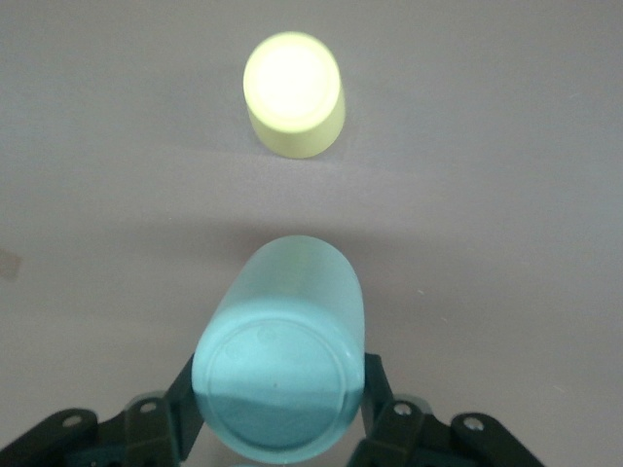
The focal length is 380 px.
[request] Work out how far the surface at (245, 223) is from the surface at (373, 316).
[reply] 13.3 centimetres
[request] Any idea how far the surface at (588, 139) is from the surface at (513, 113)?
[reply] 6.5 centimetres
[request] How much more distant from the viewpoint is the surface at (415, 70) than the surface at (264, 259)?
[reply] 12.4 centimetres
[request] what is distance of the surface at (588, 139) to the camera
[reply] 30.0 centimetres
